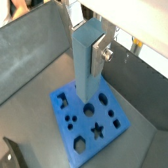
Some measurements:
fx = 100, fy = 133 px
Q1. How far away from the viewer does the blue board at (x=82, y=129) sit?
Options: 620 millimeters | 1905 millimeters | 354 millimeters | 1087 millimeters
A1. 354 millimeters

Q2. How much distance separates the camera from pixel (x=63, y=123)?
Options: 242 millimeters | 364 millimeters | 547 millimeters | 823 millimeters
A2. 364 millimeters

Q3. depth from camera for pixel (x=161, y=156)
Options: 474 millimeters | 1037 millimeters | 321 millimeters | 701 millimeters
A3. 321 millimeters

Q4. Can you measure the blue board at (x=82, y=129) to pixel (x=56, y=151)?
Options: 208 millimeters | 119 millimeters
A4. 119 millimeters

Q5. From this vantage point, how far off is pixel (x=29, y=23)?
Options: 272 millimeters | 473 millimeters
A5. 473 millimeters

